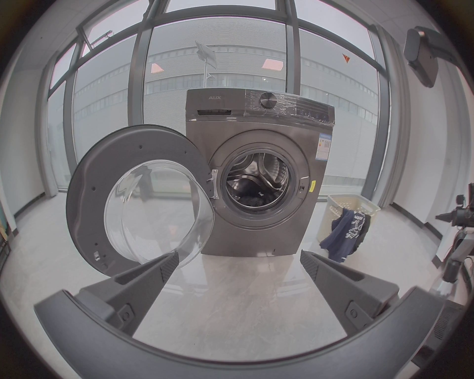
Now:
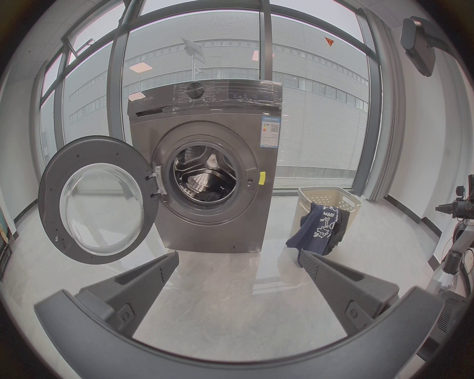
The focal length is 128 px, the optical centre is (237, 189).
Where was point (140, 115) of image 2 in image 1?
[202, 113]
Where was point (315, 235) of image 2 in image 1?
[347, 235]
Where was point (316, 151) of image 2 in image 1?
[331, 160]
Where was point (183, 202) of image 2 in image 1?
[235, 207]
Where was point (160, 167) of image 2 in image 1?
[217, 171]
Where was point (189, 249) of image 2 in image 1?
[227, 254]
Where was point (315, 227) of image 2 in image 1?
[348, 229]
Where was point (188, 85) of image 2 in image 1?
[261, 94]
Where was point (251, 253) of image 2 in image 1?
[286, 255]
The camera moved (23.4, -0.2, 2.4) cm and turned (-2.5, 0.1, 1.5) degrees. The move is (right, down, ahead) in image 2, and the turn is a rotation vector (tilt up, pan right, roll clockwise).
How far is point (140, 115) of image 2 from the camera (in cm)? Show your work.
Match in image 1: (202, 113)
Lens distortion: too large to triangulate
Depth ≈ 37.1 cm
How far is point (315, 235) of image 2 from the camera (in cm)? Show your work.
Match in image 1: (347, 235)
Lens distortion: too large to triangulate
Depth ≈ 52.5 cm
